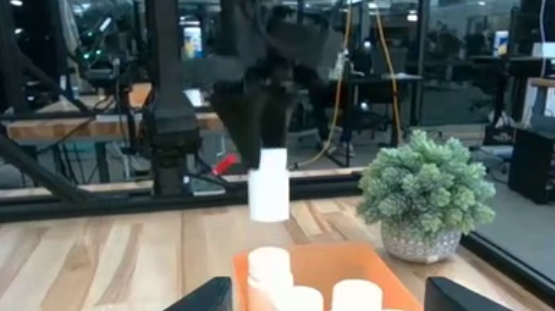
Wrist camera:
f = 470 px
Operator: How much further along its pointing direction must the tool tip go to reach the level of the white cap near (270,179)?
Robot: 0.357 metres from the fingertips.
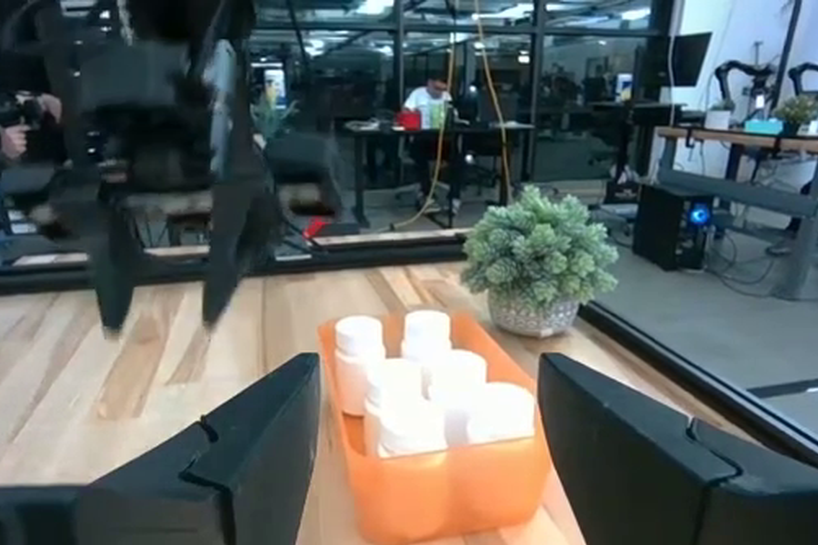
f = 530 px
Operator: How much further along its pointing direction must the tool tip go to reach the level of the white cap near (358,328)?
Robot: 0.277 metres from the fingertips.
